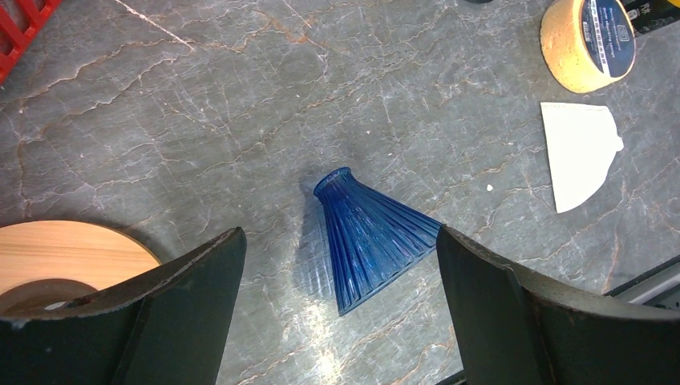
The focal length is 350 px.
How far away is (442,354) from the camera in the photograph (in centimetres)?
29.5

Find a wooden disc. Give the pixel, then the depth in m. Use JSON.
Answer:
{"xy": [64, 253], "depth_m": 0.175}

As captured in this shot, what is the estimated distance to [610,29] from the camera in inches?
14.39

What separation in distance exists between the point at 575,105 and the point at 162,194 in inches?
16.62

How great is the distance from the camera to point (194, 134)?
0.749 feet

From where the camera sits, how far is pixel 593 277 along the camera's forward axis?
15.14 inches

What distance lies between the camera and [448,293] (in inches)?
5.20

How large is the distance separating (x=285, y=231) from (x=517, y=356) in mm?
187

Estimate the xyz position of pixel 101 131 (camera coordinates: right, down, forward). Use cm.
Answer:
(-14.7, -3.7, 20.7)

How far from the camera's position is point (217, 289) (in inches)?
4.46

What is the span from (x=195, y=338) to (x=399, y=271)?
0.12 meters

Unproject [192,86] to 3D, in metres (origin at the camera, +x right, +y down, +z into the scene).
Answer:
(-0.102, -0.071, 0.230)

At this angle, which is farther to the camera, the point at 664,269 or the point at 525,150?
the point at 664,269

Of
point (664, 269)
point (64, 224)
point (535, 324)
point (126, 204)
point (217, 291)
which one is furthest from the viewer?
point (664, 269)

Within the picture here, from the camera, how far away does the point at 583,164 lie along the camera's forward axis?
382 millimetres

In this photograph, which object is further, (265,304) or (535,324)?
(265,304)

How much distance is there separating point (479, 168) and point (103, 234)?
0.30 m

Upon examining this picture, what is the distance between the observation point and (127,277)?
0.609ft
